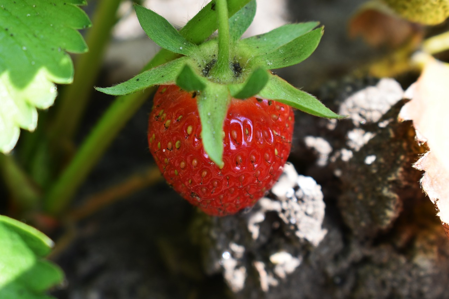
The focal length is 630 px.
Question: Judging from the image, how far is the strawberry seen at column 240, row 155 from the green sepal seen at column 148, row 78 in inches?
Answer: 0.9

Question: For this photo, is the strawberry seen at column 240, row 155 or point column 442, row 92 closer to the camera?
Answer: strawberry seen at column 240, row 155

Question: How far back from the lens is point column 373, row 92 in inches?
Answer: 5.8

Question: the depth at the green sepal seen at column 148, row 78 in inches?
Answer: 4.7

